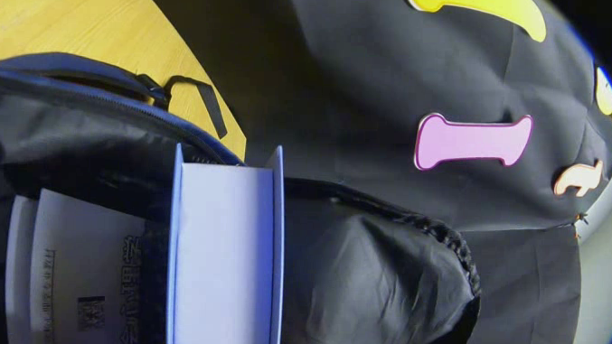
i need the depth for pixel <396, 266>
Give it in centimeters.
17.1 cm.
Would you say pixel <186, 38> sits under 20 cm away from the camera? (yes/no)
No.
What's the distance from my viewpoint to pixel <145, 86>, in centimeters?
25.9 cm.
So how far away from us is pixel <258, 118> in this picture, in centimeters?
57.4 cm.
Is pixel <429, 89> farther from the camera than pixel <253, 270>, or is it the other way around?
Pixel <429, 89>.
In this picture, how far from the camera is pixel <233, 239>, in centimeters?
10.1 cm.
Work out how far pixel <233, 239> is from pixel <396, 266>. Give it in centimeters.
11.8 cm.
